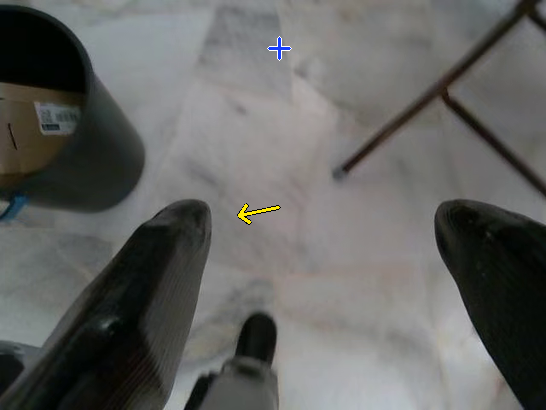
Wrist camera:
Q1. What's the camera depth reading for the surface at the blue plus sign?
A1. Approximately 0.744 metres.

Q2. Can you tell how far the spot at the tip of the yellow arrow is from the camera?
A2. The camera is 0.695 metres from the spot at the tip of the yellow arrow.

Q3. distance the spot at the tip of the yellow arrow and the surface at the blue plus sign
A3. Approximately 0.368 metres.

